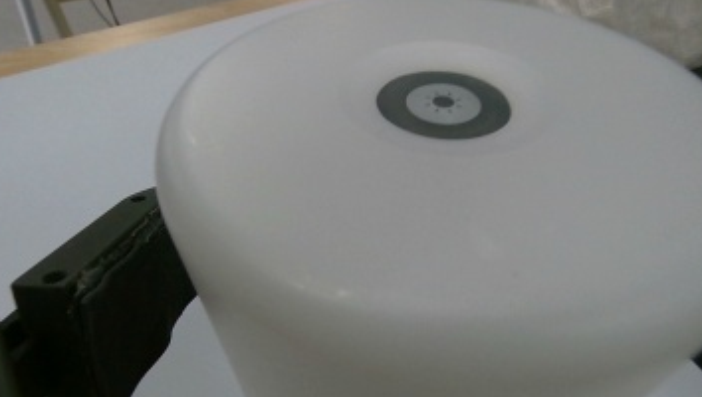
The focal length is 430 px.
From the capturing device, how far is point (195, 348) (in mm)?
162

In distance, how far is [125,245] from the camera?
73 millimetres

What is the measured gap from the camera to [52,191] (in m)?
0.220

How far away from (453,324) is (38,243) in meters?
0.216

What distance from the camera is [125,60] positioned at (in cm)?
31.9

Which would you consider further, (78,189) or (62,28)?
(62,28)

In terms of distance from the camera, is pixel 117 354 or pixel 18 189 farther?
pixel 18 189

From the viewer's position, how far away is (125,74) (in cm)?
30.5

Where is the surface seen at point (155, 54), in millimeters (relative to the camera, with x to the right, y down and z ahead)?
(-148, -109, 326)

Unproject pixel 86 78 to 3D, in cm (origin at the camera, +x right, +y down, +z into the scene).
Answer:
(-18.6, -8.4, 30.2)

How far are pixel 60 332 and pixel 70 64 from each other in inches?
12.68

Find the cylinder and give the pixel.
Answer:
(455, 229)

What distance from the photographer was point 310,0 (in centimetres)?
40.5

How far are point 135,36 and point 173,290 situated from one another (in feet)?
1.253

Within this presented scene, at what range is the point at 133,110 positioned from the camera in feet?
0.894

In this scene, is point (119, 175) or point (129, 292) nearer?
point (129, 292)

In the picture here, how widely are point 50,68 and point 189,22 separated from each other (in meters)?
0.138

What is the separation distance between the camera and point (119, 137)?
0.828 feet
